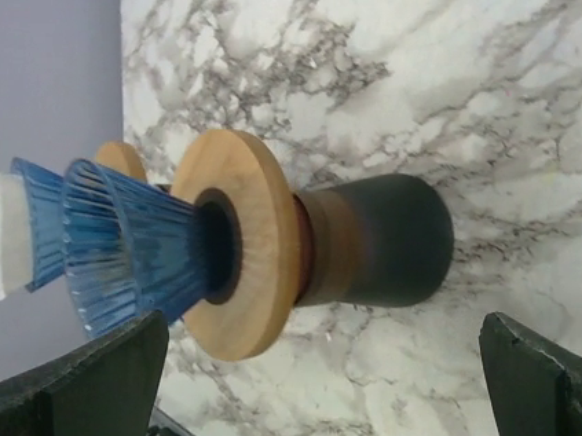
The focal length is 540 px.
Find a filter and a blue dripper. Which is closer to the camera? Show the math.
Filter: pixel (135, 242), depth ≈ 21.1 cm
Blue dripper: pixel (43, 187), depth ≈ 35.5 cm
Comparison: 21.1 < 35.5
Answer: filter
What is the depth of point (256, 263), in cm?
24.9
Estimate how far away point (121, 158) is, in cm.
38.1
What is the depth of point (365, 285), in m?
0.310
